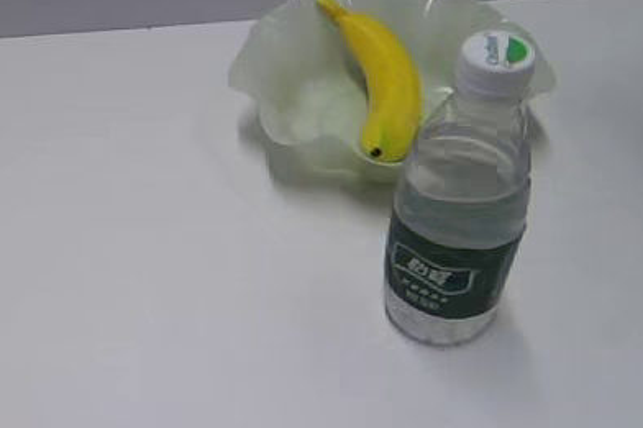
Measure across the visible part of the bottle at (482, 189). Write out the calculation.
Actual span ≈ 5.9 cm
Opposite edges: (402, 175), (528, 198)
Span in pixels = sqrt((528 - 402)^2 + (198 - 175)^2) = 128 px
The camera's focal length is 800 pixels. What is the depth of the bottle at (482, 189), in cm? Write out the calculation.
Depth = focal length * actual span / span in pixels = 800 * 5.9 / 128 = 36.9 cm
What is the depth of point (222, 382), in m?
0.435
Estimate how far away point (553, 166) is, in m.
0.549
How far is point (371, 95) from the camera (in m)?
0.573
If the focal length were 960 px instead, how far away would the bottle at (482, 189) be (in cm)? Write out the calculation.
Depth = focal length * actual span / span in pixels = 960 * 5.9 / 128 = 44.2 cm
